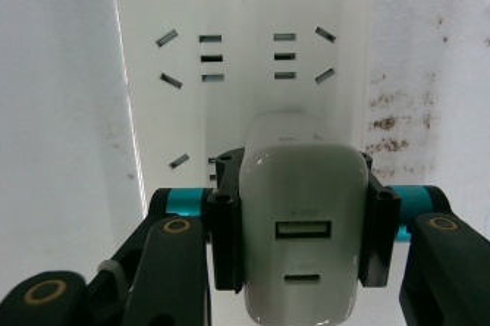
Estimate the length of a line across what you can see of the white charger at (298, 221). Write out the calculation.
Actual size ≈ 3.1 cm
Endpoints: (242, 221), (363, 221)
Size in pixels = 363 − 242 = 121 px
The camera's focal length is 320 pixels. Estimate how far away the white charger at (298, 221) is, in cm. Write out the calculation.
Distance = focal length × actual size / size in pixels = 320 × 3.1 / 121 = 8.2 cm
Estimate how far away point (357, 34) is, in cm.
11.0
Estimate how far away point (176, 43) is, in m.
0.106
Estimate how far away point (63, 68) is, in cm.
13.1
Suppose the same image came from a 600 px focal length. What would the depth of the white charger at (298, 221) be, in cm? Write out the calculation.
Distance = focal length × actual size / size in pixels = 600 × 3.1 / 121 = 15.4 cm
